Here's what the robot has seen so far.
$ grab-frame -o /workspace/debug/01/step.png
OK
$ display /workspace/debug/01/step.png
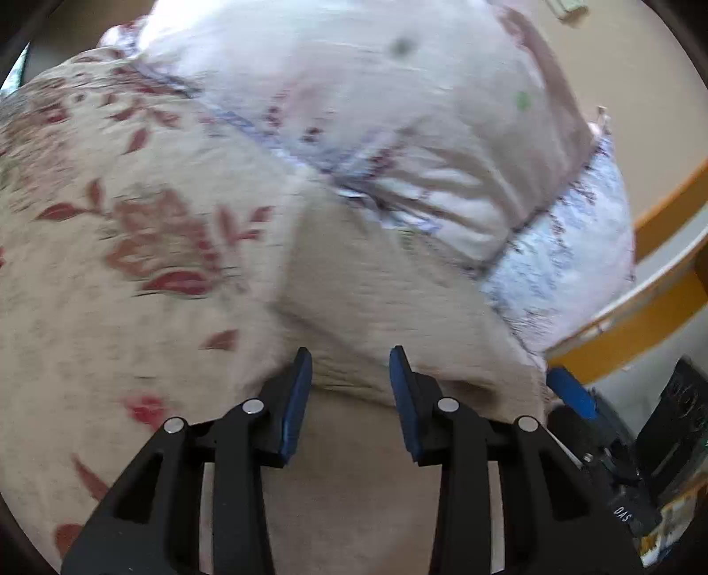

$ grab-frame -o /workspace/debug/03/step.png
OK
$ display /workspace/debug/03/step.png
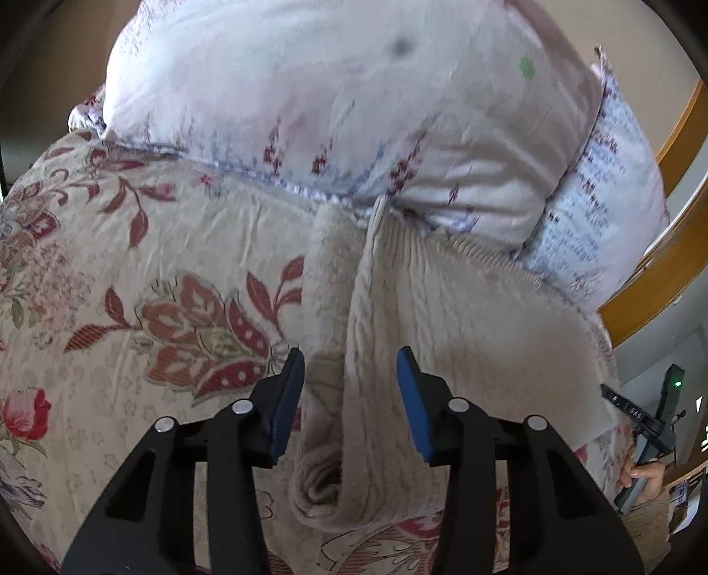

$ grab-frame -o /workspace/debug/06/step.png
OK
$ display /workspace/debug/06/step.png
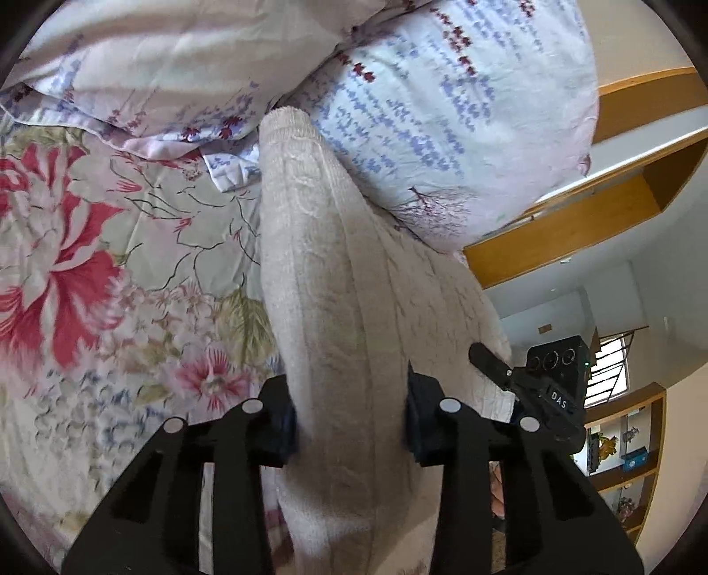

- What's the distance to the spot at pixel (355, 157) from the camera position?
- 20.9 cm.
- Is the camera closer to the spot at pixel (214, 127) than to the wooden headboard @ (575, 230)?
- Yes.
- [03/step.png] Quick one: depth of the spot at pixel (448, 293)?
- 22.8 cm.
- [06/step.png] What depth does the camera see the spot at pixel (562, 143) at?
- 23.4 cm.
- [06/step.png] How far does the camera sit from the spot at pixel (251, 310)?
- 13.8 cm.
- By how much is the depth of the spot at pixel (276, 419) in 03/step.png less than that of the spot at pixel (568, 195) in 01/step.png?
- 23.9 cm.
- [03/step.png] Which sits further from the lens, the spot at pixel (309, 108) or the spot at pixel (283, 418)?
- The spot at pixel (309, 108).
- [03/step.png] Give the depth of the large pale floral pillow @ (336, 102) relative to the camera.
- 15.1 cm.
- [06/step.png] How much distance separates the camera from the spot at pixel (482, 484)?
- 4.6 cm.
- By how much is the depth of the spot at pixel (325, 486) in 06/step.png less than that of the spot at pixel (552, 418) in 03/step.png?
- 12.8 cm.
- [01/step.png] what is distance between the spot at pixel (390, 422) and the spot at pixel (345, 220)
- 16.7 cm.
